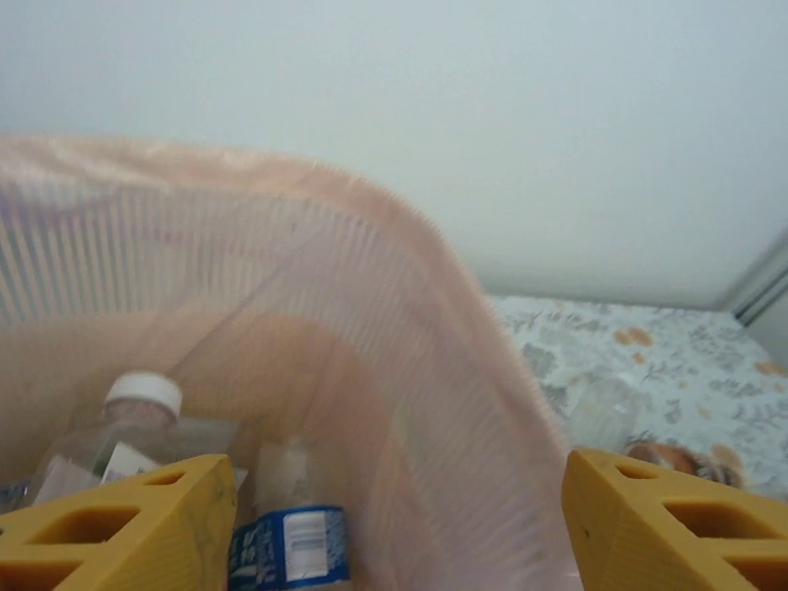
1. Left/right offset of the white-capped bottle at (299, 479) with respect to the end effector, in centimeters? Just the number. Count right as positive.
-6.4
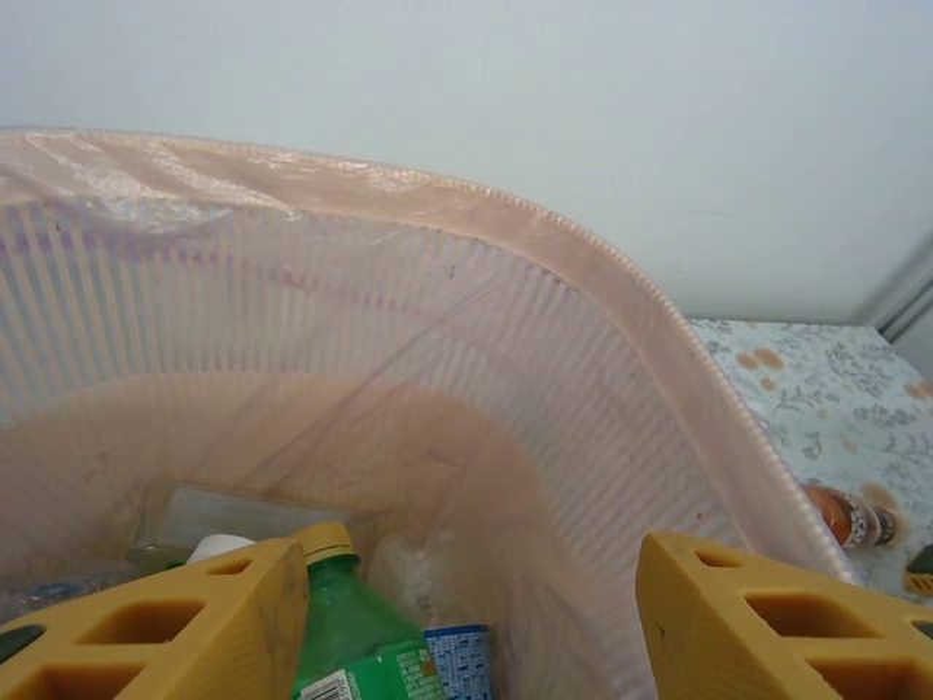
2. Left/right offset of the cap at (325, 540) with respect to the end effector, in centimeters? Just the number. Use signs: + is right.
-5.9
